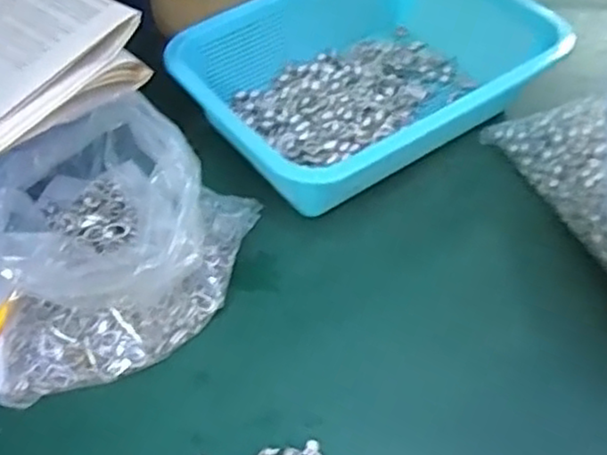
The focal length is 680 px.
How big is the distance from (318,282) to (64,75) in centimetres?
21.2

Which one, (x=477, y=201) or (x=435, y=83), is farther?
(x=435, y=83)

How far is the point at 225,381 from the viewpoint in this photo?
41.3 centimetres

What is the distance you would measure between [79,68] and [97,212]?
0.305 ft

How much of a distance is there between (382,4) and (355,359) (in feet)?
1.096

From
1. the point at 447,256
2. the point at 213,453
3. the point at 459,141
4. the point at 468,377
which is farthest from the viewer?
the point at 459,141

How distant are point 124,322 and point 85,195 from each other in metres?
0.096

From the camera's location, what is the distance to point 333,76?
574 millimetres

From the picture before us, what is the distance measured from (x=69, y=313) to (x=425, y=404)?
221mm

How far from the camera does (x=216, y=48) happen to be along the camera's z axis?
20.58 inches

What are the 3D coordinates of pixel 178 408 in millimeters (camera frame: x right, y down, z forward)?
(-74, 106, 398)

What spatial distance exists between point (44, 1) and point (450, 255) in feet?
1.071

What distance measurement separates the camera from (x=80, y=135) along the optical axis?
0.450m

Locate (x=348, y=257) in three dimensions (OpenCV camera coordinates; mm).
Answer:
(30, 21, 477)

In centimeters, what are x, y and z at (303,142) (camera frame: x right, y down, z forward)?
(0.0, -6.5, 52.2)

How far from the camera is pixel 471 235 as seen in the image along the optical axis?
1.615 ft

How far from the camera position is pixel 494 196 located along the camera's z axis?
0.512m

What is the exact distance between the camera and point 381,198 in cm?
51.0

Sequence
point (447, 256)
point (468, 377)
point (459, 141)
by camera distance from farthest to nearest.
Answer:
point (459, 141)
point (447, 256)
point (468, 377)

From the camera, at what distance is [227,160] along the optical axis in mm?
527

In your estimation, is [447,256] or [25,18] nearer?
[25,18]

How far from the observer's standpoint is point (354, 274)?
0.469 meters
